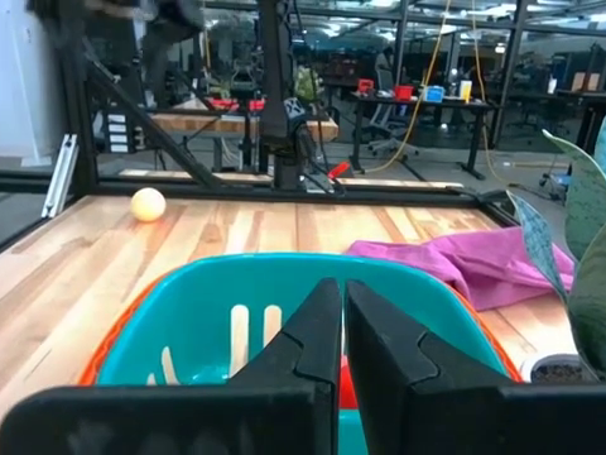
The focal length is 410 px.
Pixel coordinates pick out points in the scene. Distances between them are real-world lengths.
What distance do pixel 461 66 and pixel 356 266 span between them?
4372 mm

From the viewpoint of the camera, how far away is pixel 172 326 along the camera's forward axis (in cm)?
29.8

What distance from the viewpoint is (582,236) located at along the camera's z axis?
0.611 ft

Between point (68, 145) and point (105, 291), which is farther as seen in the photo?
point (68, 145)

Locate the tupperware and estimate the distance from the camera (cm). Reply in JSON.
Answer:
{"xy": [226, 291], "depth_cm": 31.9}

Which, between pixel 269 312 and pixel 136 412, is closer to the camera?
pixel 136 412

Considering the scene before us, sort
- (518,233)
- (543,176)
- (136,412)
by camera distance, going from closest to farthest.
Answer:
(136,412) < (518,233) < (543,176)

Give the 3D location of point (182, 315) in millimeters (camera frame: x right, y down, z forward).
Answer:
(-89, 65, 307)

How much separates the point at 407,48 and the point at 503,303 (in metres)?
4.149

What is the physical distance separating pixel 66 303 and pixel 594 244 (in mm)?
451

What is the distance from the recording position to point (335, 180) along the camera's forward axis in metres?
0.816

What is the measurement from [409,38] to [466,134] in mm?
1250

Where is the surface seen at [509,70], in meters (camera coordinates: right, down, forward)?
(2.028, -1.543, 3.985)

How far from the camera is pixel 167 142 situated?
2.403ft

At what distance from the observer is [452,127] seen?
4557 mm

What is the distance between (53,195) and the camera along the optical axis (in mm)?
659

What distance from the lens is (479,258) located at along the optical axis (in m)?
0.493

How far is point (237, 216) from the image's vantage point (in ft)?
2.254
